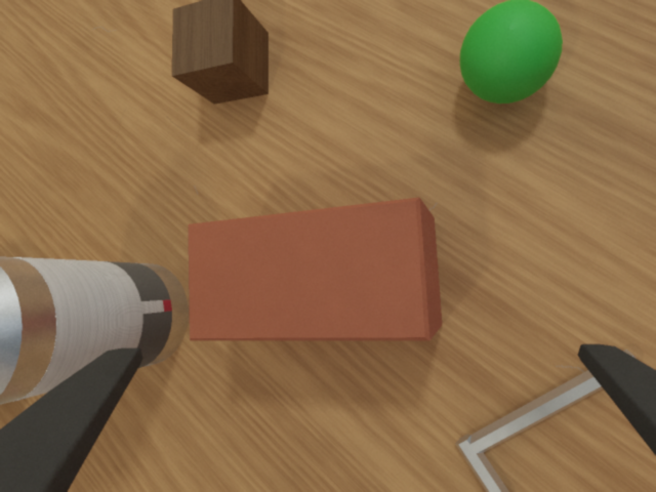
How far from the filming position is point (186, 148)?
27.4 centimetres

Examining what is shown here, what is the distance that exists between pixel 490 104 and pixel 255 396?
0.678 feet

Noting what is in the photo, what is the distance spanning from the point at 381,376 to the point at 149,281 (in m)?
0.14

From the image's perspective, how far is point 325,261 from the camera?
0.17 meters

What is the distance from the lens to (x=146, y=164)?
0.28 meters

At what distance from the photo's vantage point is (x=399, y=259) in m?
0.16

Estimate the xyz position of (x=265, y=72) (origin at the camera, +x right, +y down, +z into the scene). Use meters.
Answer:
(-0.038, -0.107, 0.253)

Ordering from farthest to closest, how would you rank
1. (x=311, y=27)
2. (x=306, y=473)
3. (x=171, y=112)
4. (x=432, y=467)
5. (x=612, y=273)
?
(x=171, y=112), (x=311, y=27), (x=306, y=473), (x=432, y=467), (x=612, y=273)

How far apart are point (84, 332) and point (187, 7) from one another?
0.598 ft

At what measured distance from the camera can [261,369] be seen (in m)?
0.24

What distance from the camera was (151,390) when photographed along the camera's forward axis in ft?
0.88

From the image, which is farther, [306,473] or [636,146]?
[306,473]

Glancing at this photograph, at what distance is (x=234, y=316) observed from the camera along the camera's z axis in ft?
0.60

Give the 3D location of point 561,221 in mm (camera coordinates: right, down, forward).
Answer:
(110, -11, 194)

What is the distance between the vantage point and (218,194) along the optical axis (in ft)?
0.86

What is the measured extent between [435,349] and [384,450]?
60 millimetres

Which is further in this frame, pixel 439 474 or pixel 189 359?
pixel 189 359
